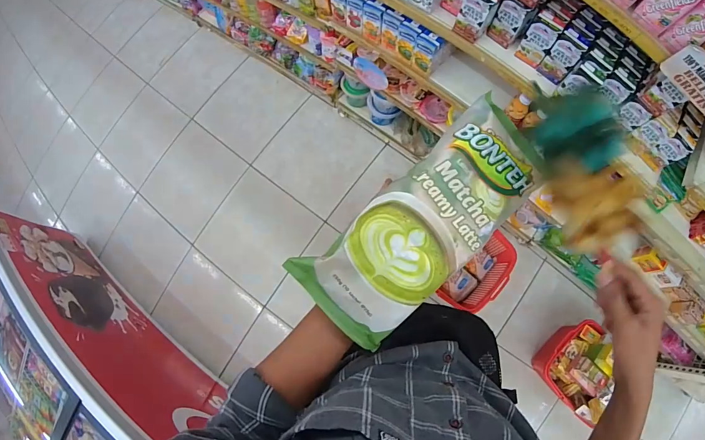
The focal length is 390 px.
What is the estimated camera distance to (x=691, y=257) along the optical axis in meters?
0.66

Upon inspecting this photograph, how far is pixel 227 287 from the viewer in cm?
131.1

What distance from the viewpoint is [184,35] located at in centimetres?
148.4

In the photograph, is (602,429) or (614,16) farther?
(614,16)

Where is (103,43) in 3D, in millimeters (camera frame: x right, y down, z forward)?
(-1307, -896, 1489)

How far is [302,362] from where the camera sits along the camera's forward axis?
1.211ft

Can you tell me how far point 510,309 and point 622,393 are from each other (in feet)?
3.40

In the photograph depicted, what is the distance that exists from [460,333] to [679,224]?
0.71 meters

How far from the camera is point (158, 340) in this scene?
110.2cm

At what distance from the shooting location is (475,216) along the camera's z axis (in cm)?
35.3

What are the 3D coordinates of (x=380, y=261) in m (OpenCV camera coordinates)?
(0.025, 0.037, 0.342)

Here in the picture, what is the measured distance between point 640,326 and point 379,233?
0.27 metres

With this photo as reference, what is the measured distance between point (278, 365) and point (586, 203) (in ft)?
1.09

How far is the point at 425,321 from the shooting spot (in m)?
0.48

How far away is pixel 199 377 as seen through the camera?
1.02m

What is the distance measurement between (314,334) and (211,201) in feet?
3.61

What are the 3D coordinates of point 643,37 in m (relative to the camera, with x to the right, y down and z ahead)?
(0.379, -0.270, 0.372)

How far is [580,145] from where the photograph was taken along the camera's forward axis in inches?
10.74

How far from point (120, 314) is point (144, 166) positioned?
23.73 inches
